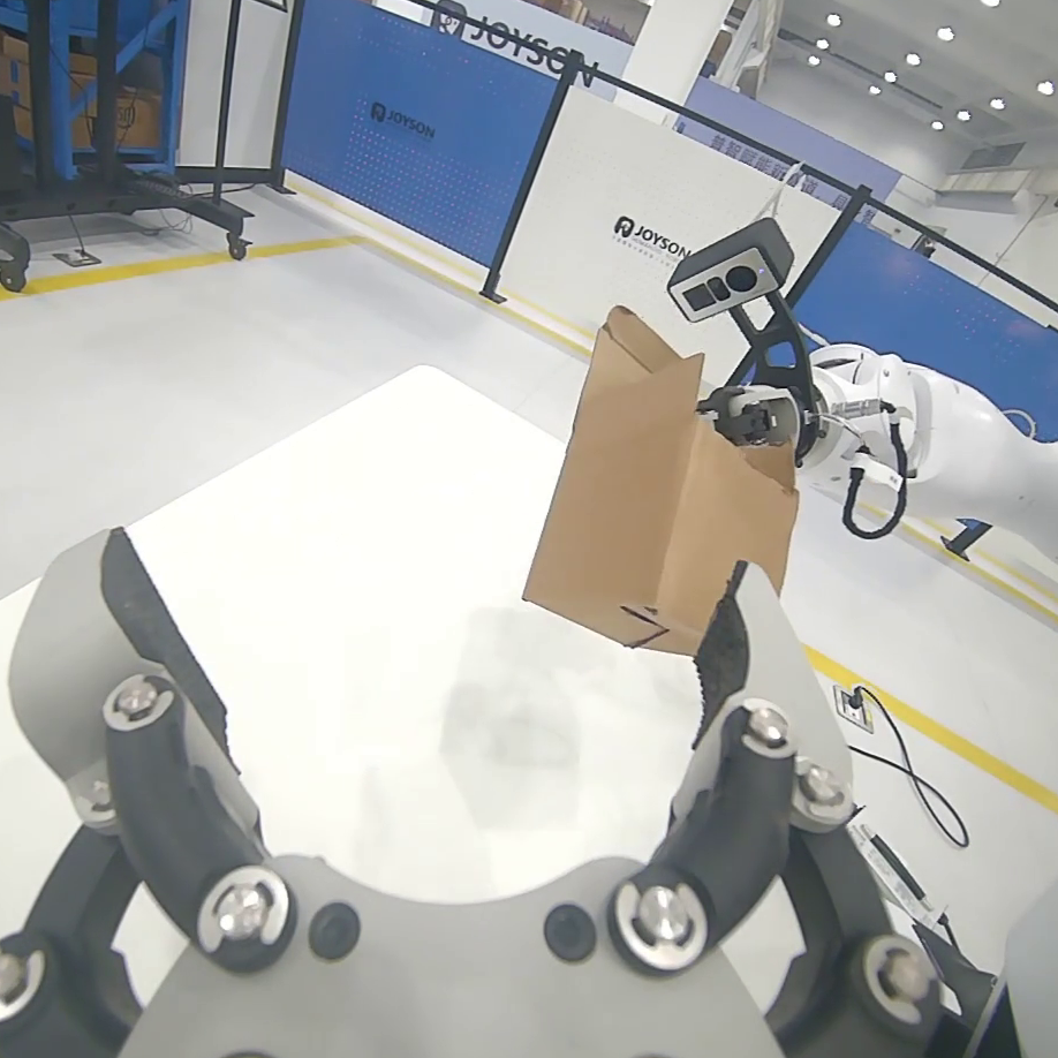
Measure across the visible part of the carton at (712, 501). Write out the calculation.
Real size ≈ 10.7 cm
Opposite edges: (563, 459), (793, 525)
Size in the image = √((793 - 563)² + (525 - 459)²) = 239 px
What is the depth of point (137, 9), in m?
2.112
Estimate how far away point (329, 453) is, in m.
0.573
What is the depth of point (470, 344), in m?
2.578
